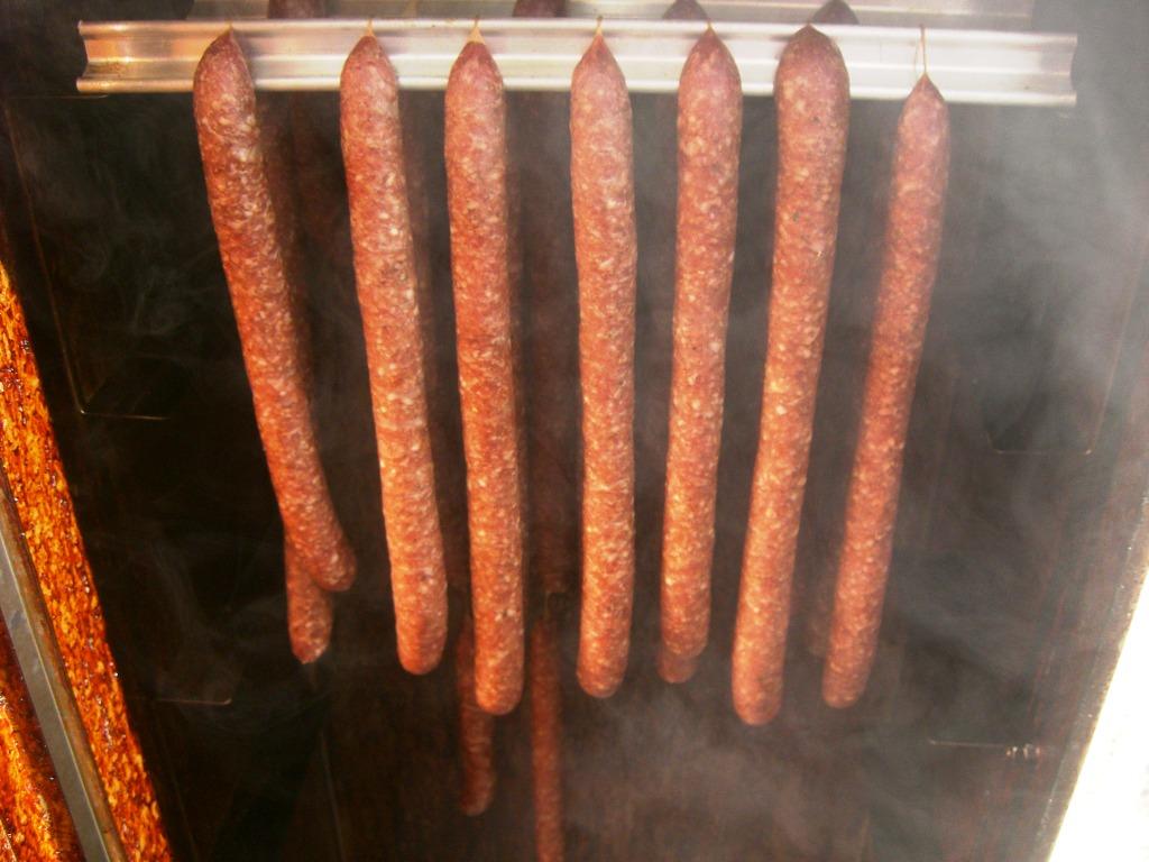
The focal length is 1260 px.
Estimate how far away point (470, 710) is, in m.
1.142
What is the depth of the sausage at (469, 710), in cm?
115.8
